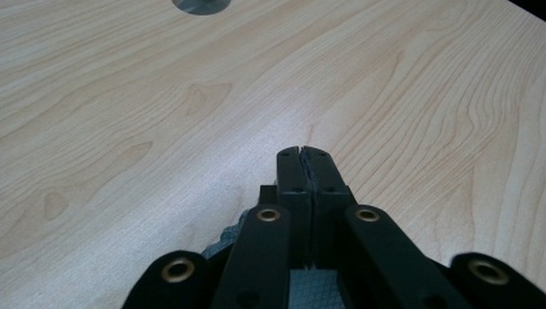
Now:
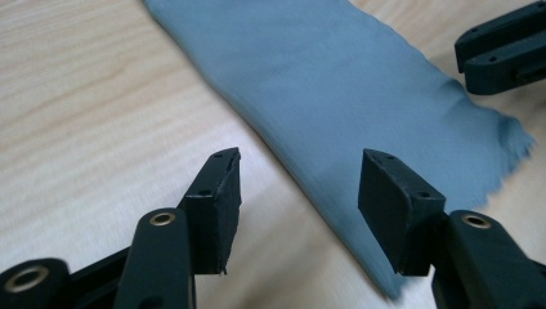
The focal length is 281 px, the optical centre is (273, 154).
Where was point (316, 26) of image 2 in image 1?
out of view
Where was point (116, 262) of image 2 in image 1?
on the gripper
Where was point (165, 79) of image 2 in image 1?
out of view
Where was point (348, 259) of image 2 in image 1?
out of view
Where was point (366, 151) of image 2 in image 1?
on the gripper
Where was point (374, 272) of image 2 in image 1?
out of view
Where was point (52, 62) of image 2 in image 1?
out of view
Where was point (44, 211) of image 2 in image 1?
out of view
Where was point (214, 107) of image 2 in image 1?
out of view
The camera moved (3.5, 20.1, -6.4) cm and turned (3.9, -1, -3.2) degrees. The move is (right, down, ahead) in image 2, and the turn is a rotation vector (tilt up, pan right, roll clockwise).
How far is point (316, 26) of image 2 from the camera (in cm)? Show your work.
In image 1: out of view, so can't triangulate
Depth by eye ≈ 18.7 cm
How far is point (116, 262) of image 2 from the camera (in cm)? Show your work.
In image 1: it moves with the camera, so can't triangulate
Depth by eye ≈ 6.3 cm
